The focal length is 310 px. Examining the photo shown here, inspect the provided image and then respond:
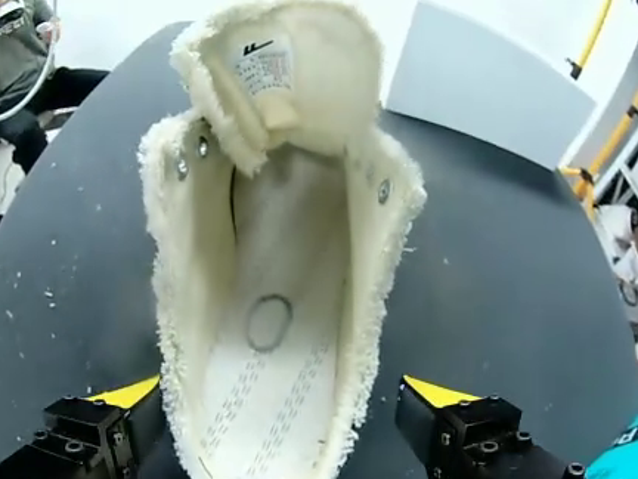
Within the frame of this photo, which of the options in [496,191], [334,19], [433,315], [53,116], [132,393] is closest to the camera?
[132,393]

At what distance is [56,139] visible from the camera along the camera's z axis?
0.759ft

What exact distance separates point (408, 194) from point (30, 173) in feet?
1.060

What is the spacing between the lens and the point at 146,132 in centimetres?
24.6

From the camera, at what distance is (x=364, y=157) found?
0.132 m

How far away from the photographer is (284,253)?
0.592 ft

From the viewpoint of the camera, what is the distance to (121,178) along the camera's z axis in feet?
0.680

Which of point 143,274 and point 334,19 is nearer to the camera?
point 334,19

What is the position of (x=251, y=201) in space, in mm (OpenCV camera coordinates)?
(-44, -25, 203)

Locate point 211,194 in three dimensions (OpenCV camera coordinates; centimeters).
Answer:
(-4.8, -2.1, 13.4)

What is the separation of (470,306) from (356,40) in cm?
17.5

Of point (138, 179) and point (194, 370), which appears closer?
point (194, 370)

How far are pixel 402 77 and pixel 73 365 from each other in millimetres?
378

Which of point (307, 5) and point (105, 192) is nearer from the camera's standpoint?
point (307, 5)

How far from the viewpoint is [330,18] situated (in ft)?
0.333

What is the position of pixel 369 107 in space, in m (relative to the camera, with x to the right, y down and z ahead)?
(0.023, -0.059, 0.128)

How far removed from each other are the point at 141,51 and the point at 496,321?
0.591 metres

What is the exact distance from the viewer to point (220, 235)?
15.1 cm

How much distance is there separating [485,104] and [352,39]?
28.5 centimetres

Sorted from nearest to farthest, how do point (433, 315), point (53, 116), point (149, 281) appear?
point (149, 281) < point (433, 315) < point (53, 116)

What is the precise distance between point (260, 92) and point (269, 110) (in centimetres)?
1.1

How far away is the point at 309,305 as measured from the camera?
162mm

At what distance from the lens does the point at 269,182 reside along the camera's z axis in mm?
217
